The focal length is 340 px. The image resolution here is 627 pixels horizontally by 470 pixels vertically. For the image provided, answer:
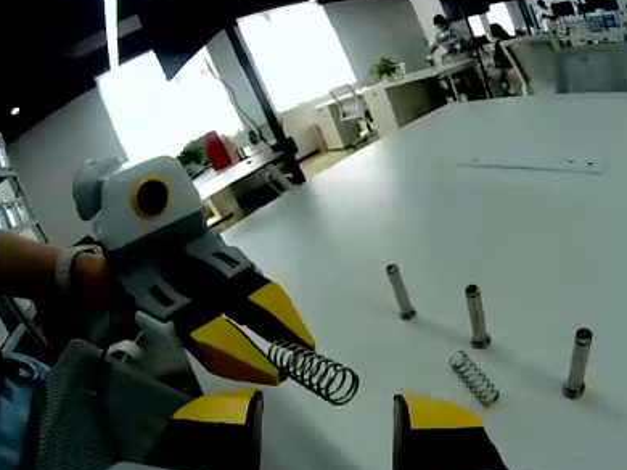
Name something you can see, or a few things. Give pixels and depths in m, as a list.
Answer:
- pins (475, 379): 0.221 m

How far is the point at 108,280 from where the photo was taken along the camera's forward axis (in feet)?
0.749

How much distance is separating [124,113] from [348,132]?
3.097 metres

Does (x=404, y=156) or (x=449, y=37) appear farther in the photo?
(x=449, y=37)

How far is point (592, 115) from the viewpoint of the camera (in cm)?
56.0

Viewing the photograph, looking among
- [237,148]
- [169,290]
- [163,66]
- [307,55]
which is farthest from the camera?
[307,55]

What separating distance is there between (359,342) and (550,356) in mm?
179

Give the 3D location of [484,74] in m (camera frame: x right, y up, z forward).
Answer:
(1.887, 1.768, 3.132)

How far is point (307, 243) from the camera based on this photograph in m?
0.574

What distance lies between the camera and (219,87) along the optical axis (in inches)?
164.05

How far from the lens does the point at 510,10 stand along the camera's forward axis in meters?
3.607

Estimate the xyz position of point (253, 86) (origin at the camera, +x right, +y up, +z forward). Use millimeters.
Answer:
(-208, 510, 1082)

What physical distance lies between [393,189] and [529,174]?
0.262 metres

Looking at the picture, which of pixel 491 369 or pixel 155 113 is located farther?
pixel 155 113

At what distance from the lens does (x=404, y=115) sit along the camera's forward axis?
3.701 metres

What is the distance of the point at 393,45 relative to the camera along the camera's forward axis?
5106 millimetres

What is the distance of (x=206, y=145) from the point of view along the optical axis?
262.1 centimetres

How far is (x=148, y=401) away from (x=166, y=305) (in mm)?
169
